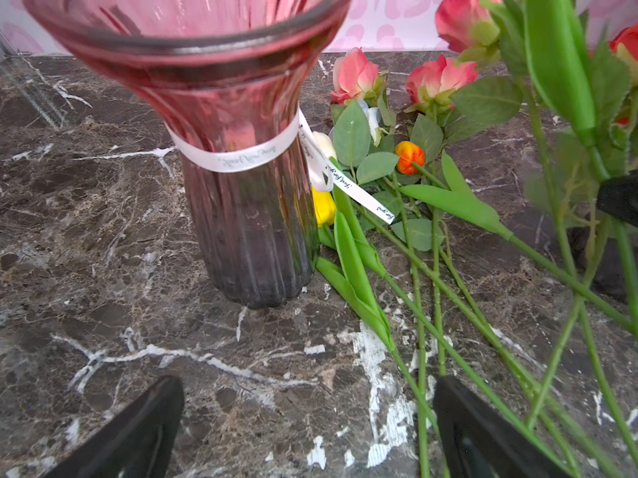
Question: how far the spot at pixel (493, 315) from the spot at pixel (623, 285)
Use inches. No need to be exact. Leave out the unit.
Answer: 5

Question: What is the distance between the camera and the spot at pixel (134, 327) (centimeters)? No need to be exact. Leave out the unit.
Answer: 23

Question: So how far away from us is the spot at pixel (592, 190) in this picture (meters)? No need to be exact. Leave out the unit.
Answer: 0.17

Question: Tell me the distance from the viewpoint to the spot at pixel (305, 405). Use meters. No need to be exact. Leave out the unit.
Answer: 0.22

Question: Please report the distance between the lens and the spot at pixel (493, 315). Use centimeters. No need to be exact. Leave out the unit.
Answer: 26

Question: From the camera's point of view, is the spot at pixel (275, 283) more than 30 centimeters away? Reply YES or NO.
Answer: NO

